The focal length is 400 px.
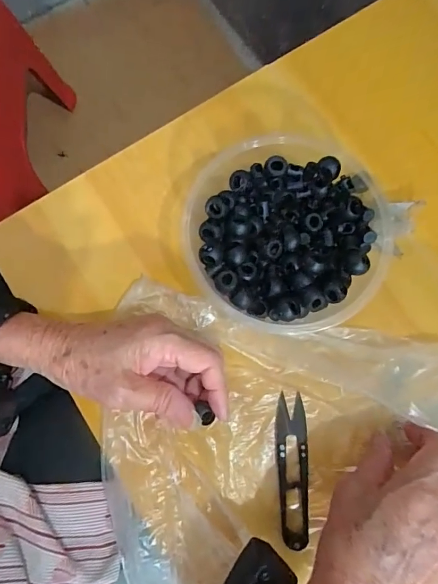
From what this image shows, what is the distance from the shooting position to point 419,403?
256mm

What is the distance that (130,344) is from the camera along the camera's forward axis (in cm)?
25.8

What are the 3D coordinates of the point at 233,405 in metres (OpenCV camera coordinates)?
(0.011, 0.086, 0.305)

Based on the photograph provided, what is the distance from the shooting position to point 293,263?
0.300 m

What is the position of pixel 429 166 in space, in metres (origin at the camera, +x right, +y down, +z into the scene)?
(0.278, -0.166, 0.530)

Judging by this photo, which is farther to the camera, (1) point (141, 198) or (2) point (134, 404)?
(1) point (141, 198)

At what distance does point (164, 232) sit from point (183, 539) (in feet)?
0.757

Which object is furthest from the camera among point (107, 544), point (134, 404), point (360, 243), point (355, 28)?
point (355, 28)

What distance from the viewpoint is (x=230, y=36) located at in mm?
966

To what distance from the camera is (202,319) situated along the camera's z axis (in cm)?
30.5

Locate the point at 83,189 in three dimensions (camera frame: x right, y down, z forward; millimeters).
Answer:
(-117, -89, 347)

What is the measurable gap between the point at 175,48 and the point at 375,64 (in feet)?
2.480

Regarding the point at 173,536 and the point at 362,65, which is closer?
the point at 173,536

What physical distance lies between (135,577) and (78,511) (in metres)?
0.082

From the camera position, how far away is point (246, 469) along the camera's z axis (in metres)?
0.299

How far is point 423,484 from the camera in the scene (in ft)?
0.737

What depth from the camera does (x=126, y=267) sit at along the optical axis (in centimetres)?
33.4

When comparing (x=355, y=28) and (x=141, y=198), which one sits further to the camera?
(x=355, y=28)

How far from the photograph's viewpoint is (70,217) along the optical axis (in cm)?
34.2

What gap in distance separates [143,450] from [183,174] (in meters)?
0.228

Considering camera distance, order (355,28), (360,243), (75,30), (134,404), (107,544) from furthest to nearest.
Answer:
1. (75,30)
2. (355,28)
3. (107,544)
4. (360,243)
5. (134,404)

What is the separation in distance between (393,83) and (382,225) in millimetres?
251

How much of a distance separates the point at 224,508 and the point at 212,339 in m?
0.120
